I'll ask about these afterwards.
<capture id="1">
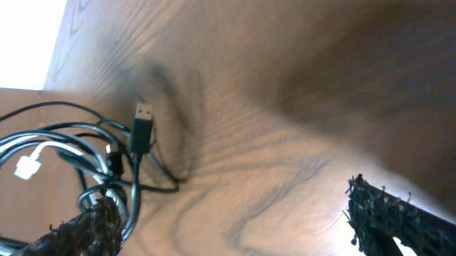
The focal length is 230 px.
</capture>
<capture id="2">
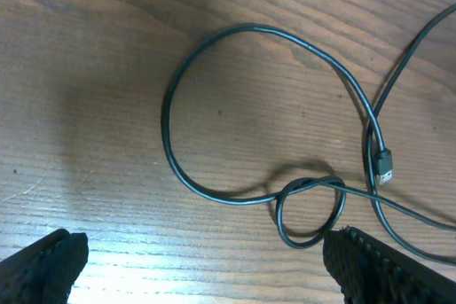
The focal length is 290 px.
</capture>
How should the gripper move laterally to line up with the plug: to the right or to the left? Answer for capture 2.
Right.
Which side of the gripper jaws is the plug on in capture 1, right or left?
Left.
